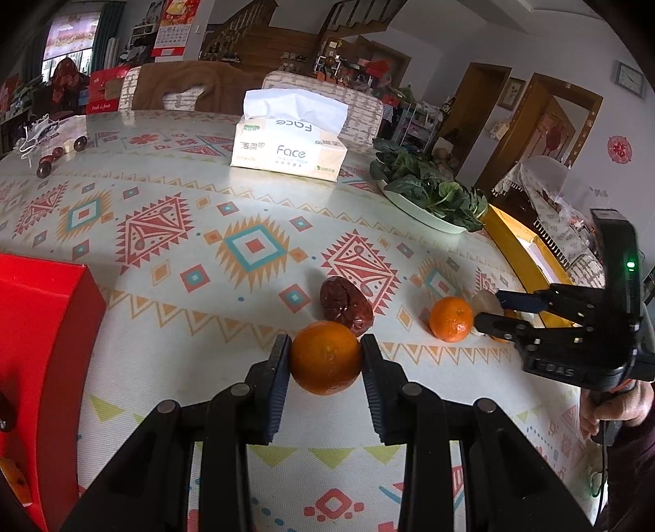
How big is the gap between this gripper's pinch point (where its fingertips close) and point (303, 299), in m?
0.046

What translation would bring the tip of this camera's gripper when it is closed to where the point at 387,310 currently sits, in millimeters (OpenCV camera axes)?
(47, -9, 56)

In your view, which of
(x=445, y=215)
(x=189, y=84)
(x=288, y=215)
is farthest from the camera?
(x=189, y=84)

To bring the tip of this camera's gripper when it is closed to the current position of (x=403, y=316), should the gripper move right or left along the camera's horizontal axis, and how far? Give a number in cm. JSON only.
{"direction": "right", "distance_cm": 5.9}

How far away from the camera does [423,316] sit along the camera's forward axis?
0.195 m

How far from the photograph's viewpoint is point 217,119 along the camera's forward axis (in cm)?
40.5

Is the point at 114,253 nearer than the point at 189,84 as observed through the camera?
Yes

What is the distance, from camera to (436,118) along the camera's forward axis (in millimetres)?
2905

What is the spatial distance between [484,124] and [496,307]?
3.225 metres

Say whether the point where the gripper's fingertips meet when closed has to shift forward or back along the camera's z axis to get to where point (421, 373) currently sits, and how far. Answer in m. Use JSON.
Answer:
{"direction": "forward", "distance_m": 0.025}

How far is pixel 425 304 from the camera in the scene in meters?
0.206

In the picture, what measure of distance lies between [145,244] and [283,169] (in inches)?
7.21

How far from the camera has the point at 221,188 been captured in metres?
0.230

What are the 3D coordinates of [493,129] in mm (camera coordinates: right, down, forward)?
(1793, -1583, 1923)

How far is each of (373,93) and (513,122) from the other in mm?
1547

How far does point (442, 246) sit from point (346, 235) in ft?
0.455

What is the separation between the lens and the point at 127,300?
121mm

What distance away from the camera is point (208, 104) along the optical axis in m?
0.555

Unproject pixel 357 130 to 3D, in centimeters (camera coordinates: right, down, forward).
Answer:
(10.2, -47.2, 71.6)

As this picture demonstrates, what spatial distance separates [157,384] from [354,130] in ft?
2.715

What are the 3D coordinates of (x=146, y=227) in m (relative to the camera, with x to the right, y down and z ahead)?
(-0.146, -0.039, 0.164)

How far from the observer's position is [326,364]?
0.101 meters

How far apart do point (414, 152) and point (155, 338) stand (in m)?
3.855

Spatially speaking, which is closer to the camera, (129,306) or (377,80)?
(129,306)

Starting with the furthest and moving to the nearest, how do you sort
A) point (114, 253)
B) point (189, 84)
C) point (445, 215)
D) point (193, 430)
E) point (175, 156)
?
point (189, 84) → point (445, 215) → point (175, 156) → point (114, 253) → point (193, 430)

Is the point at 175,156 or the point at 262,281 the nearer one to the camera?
the point at 262,281

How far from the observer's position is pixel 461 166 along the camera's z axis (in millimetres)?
2585
